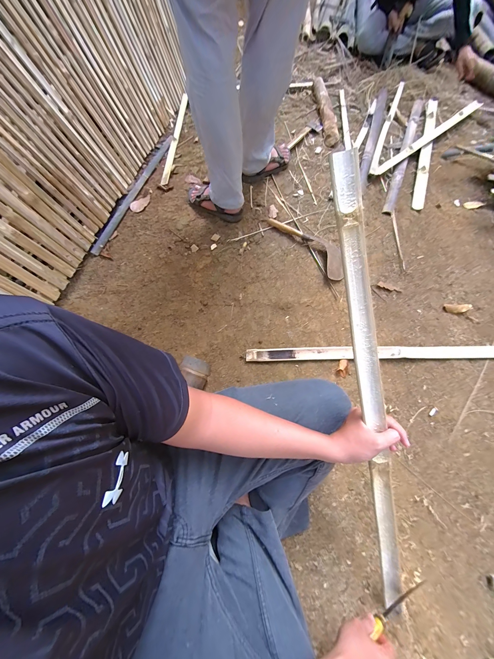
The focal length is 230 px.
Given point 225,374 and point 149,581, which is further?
point 225,374

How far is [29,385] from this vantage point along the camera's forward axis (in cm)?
15.4

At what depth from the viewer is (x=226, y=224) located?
1.004 m

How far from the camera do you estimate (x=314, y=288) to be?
34.35 inches

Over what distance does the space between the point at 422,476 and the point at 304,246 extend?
0.833m

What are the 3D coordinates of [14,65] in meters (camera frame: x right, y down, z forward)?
(-0.733, -0.832, 0.739)

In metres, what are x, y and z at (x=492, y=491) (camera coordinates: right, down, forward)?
(0.649, 0.427, 0.621)

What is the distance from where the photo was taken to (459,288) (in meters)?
0.870

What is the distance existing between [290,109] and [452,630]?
6.945ft

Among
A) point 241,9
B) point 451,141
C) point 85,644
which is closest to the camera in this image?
point 85,644

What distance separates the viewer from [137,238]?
96.3cm

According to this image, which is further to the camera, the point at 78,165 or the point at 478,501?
the point at 78,165

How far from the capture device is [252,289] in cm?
87.0

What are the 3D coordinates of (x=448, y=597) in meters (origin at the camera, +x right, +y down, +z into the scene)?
(0.458, 0.608, 0.532)

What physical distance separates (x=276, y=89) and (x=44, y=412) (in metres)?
1.146

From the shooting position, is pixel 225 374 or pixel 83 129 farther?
pixel 83 129

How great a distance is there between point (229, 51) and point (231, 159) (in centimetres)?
27.1

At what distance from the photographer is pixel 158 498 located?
0.318 meters

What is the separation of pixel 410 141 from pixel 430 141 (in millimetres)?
92

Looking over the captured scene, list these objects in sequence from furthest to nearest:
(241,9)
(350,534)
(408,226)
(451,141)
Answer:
(451,141), (408,226), (241,9), (350,534)

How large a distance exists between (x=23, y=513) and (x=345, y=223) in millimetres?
416

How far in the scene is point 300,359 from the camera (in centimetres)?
75.6

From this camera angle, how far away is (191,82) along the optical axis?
69.7 centimetres
